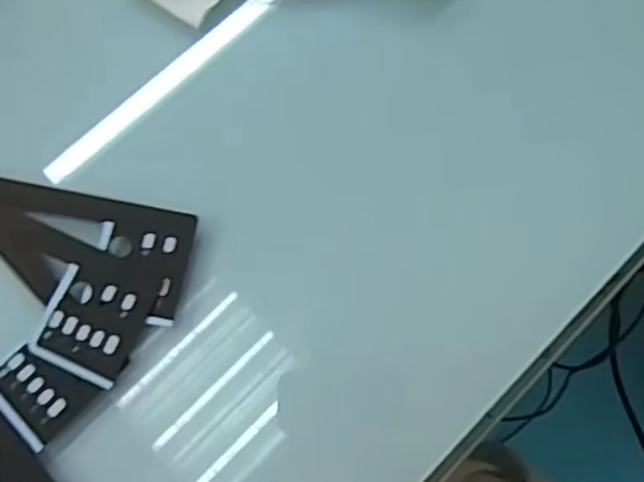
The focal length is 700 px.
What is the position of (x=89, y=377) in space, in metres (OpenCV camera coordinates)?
(-0.087, 0.050, 0.268)

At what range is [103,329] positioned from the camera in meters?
0.273

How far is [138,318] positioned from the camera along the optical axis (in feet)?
0.901

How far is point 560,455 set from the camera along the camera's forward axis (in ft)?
2.557

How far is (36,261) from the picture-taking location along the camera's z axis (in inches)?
10.98

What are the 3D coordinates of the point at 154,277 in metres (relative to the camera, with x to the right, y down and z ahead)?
(-0.066, 0.013, 0.277)

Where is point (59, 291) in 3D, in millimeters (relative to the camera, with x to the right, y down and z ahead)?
(-103, 19, 277)

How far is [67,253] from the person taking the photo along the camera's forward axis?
28.0 centimetres

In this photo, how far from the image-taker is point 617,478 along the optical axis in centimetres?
75.3

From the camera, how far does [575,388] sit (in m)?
0.781

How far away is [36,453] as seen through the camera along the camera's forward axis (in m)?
0.264

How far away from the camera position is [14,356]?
0.270 metres
